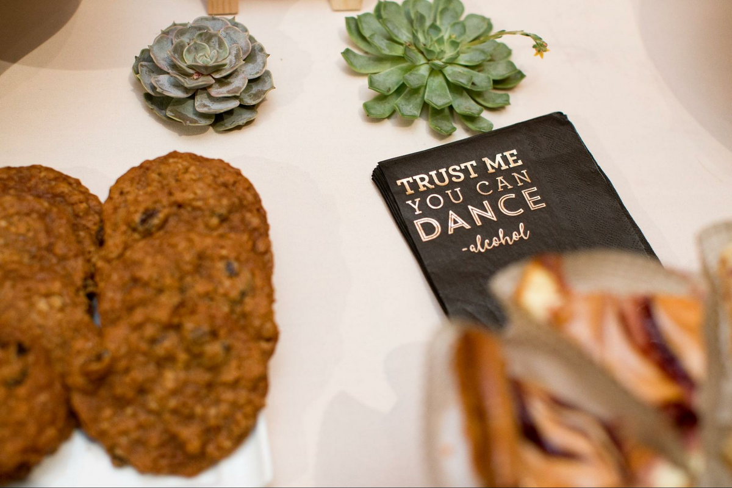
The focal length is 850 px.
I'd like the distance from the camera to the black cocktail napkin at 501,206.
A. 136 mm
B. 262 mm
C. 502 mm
C

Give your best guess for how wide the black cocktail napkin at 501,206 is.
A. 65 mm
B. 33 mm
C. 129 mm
C

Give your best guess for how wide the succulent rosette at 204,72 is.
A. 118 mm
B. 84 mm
B

